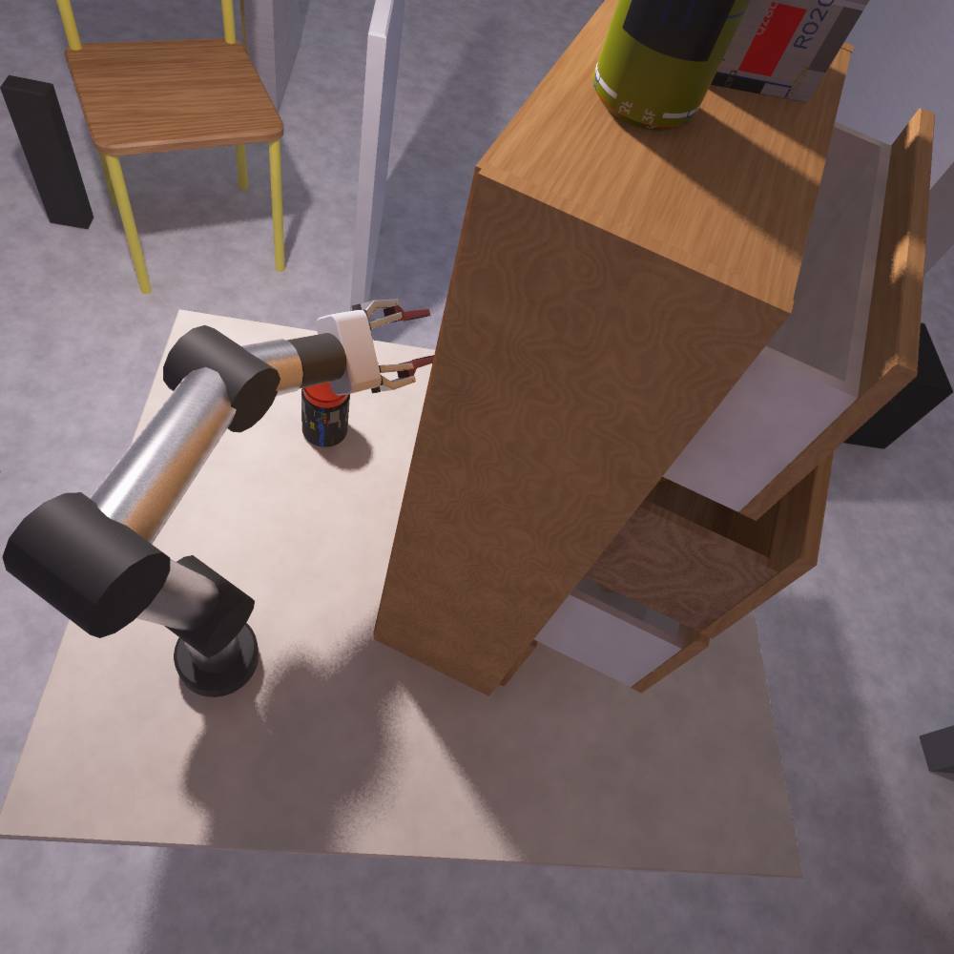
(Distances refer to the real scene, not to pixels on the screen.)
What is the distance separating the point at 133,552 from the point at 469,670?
1.556ft

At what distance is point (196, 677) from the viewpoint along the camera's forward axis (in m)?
0.81

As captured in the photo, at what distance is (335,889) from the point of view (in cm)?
134.3

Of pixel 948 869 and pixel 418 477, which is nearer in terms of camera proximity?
pixel 418 477

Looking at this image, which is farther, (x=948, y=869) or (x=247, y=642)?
(x=948, y=869)

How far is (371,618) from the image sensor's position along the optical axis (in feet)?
3.02

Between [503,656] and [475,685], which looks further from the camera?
[475,685]

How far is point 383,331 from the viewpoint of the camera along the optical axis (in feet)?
6.88

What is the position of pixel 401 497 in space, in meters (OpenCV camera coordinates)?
(-0.109, 0.029, 1.023)

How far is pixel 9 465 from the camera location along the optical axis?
5.431 ft

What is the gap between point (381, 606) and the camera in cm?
81.3

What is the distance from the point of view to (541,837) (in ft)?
2.70

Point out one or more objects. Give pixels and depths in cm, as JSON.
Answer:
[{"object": "jar", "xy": [323, 415], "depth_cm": 97.1}]

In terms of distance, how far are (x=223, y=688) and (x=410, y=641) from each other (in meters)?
0.22

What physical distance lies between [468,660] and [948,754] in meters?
1.44

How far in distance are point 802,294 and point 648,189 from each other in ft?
0.79

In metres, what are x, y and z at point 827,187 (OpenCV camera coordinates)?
(0.275, -0.227, 0.559)

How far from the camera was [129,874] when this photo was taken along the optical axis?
4.244 feet
